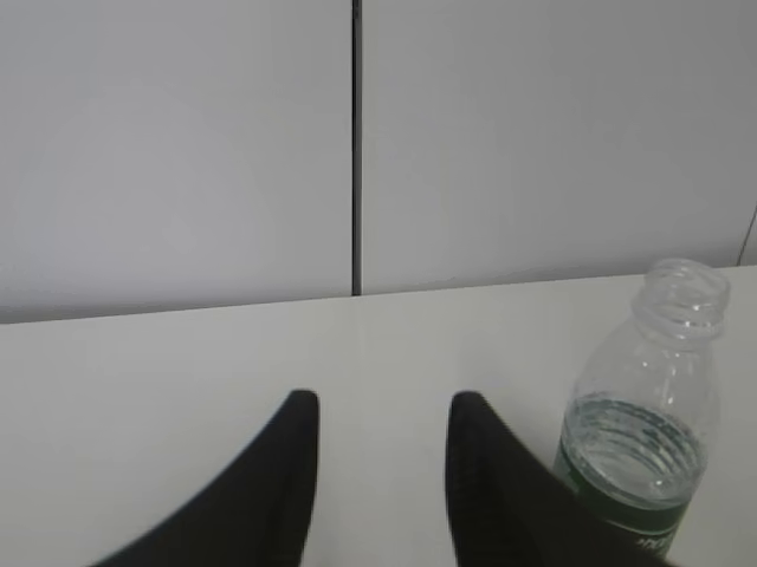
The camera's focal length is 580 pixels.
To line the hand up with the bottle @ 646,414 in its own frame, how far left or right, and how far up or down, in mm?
Right by 106 millimeters / down by 70 millimeters.
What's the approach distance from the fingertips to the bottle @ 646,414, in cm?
10.0 centimeters.
